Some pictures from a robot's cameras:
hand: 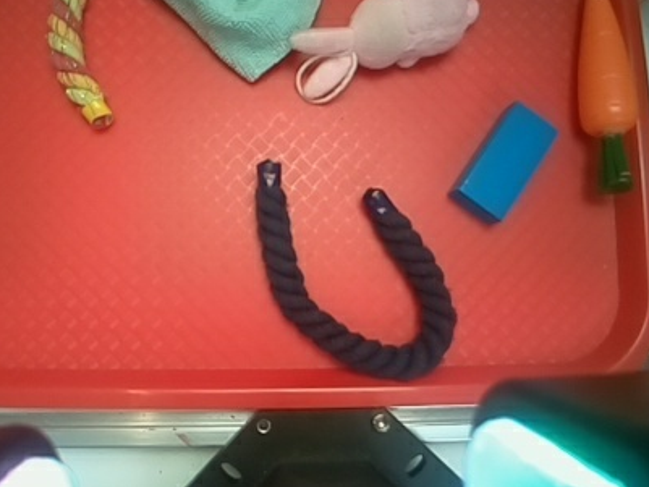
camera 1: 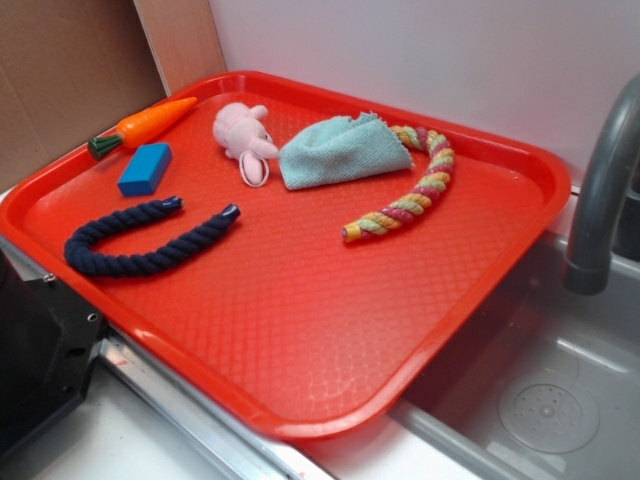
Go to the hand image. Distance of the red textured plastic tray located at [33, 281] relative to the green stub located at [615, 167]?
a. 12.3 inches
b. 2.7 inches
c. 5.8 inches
a
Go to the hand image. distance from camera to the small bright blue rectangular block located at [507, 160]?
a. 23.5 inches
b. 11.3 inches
b
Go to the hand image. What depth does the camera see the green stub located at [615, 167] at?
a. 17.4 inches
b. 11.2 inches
b
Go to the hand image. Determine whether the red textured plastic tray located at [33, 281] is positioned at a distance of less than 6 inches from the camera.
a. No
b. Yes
a
